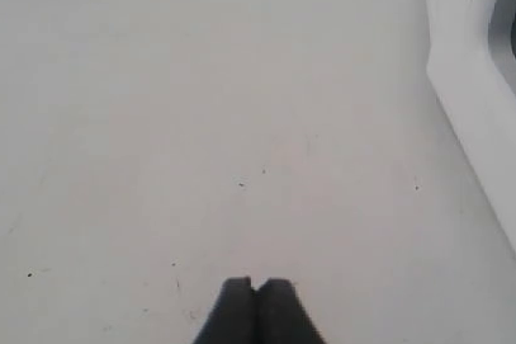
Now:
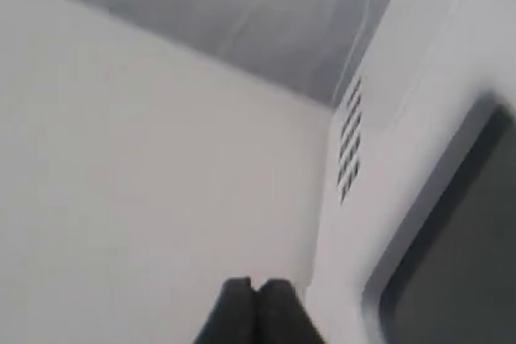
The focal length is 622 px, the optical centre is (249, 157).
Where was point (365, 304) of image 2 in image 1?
[494, 44]
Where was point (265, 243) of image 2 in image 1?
[370, 27]
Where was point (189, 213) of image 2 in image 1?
[281, 24]
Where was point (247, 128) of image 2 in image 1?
out of view
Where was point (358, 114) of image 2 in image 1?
out of view
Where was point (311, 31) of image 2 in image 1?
out of view
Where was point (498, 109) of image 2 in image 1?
out of view
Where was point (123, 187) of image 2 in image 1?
[206, 19]
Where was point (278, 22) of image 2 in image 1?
out of view
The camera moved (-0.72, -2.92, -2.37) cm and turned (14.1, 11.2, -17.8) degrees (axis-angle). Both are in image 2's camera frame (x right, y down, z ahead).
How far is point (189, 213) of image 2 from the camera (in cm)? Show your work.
Match in image 1: (281, 24)
Lens distortion: small
Without the rotation = (281, 24) rotated by (-14.1, -11.2, 17.8) degrees = (176, 174)
Disparity in y = 174 - 213 = -39 px
Pixels from centre = 174 - 157 = 17 px
Depth = (focal length × move down - pixels from centre × move ahead) / disparity = (622 × (-2.92) - 17 × (-2.37)) / (-39) = (-1816.24 - (-40.29)) / (-39) = -1775.95 / (-39) = 45.5 cm
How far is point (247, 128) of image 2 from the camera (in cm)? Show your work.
Match in image 1: out of view, so can't triangulate
Estimated depth ≈ 60.3 cm
